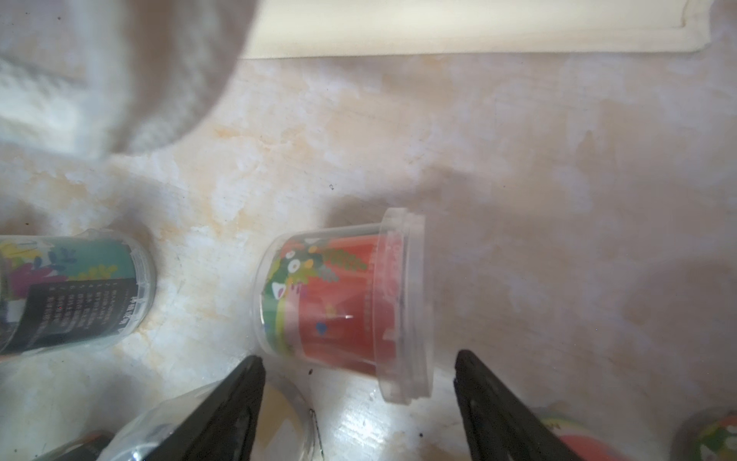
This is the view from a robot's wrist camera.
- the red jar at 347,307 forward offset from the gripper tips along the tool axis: 1.2 centimetres
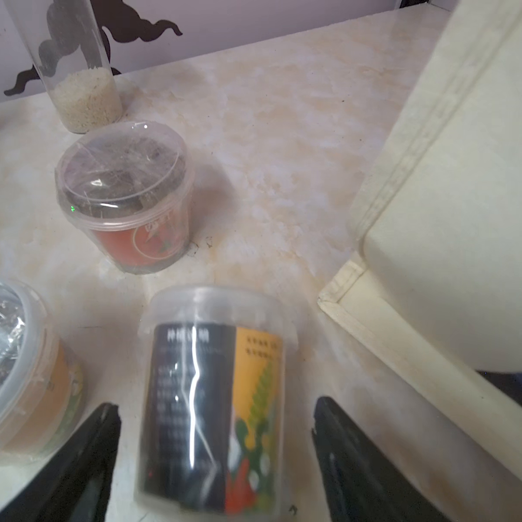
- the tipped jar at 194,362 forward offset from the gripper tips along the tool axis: 1.6 centimetres
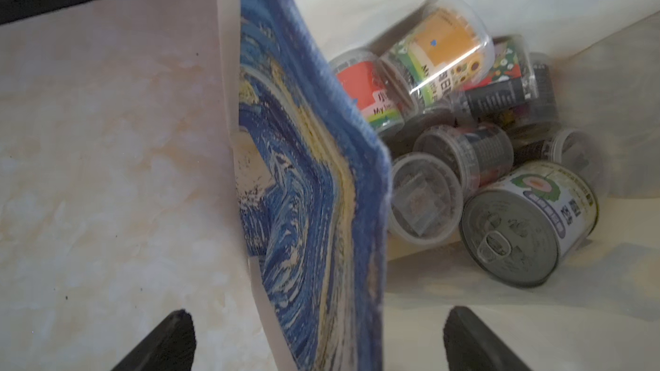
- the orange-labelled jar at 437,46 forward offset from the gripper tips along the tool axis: 17.2 centimetres
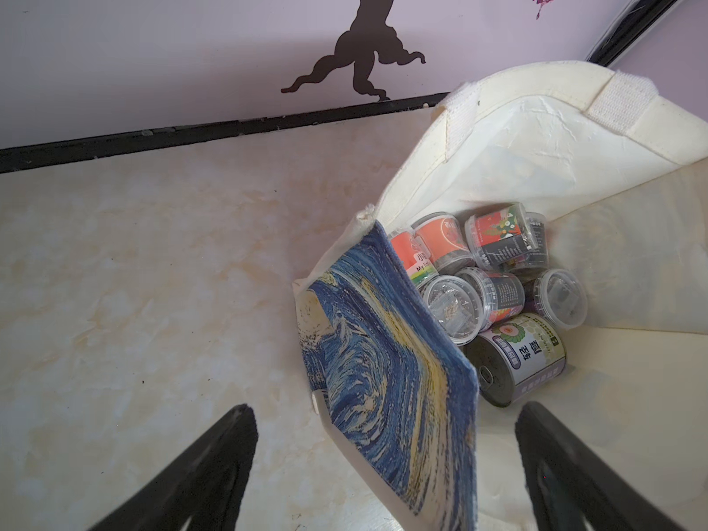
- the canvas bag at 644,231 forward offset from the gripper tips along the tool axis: 22.0 centimetres
